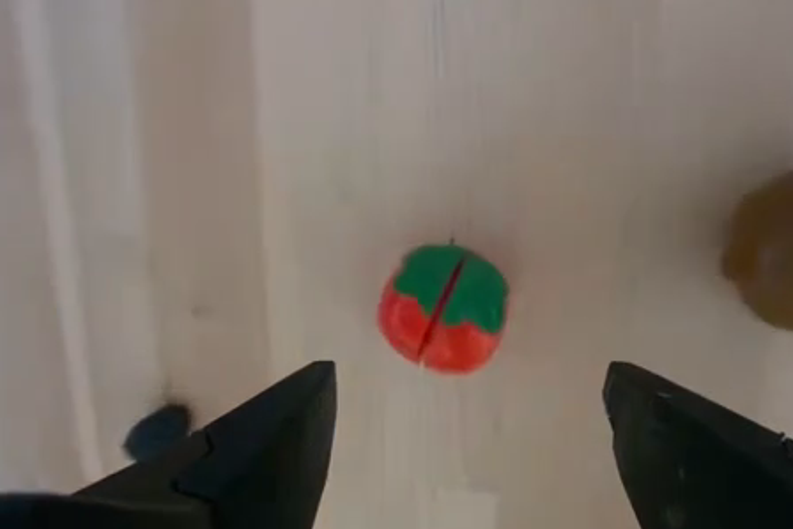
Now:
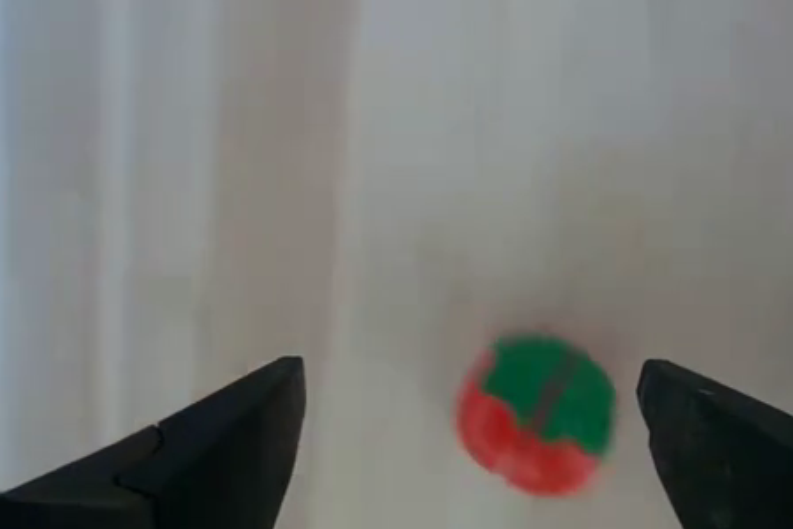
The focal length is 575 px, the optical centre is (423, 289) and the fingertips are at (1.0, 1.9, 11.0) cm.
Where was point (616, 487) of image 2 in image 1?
[519, 362]
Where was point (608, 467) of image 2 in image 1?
[505, 341]
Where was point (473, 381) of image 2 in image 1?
[388, 283]
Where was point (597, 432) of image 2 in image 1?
[495, 316]
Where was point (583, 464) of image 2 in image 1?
[486, 343]
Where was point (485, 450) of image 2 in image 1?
[405, 341]
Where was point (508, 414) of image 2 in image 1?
[420, 309]
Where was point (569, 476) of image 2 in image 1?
[475, 355]
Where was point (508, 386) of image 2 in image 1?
[416, 284]
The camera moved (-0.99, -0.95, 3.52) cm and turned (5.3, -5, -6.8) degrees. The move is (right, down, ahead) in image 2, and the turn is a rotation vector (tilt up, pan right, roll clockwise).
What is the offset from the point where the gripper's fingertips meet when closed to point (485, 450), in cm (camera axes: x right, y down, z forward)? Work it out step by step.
Match in image 1: (405, 341)
Lens distortion: small
Corrected for the turn = (405, 341) rotated by (-5.3, 5, 6.8) degrees = (446, 396)
Shift in y = 396 - 450 = -54 px
Pixels from centre = 396 - 289 = 107 px
Depth = (focal length * move down - pixels from centre * move ahead) / shift = (575 * (-0.95) - 107 * 3.52) / (-54) = (-546.25 - 376.64) / (-54) = -922.89 / (-54) = 17.1 cm
Right of the camera = (x - centre x) * depth / focal length = (485 - 423) * 17.1 / 575 = 1.8 cm
Down from the camera = (y - centre y) * depth / focal length = (450 - 289) * 17.1 / 575 = 4.8 cm
From the fingertips = (right, down, depth) - fingertips = (1.8, 4.8, 17.1) - (1.0, 1.9, 11.0) = (0.8, 2.9, 6.1) cm
Is that point where the fingertips would close? no
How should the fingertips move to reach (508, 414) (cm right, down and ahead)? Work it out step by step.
Match in image 1: (420, 309)
Lens distortion: small
Corrected for the turn = (420, 309) rotated by (-5.3, 5, 6.8) degrees = (465, 365)
Shift in y = 365 - 414 = -49 px
Pixels from centre = 365 - 289 = 76 px
Depth = (focal length * move down - pixels from centre * move ahead) / shift = (575 * (-0.95) - 76 * 3.52) / (-49) = (-546.25 - 267.52) / (-49) = -813.77 / (-49) = 16.6 cm
Right of the camera = (x - centre x) * depth / focal length = (508 - 423) * 16.6 / 575 = 2.5 cm
Down from the camera = (y - centre y) * depth / focal length = (414 - 289) * 16.6 / 575 = 3.6 cm
From the fingertips = (right, down, depth) - fingertips = (2.5, 3.6, 16.6) - (1.0, 1.9, 11.0) = (1.5, 1.7, 5.6) cm
Is that point where the fingertips would close? no
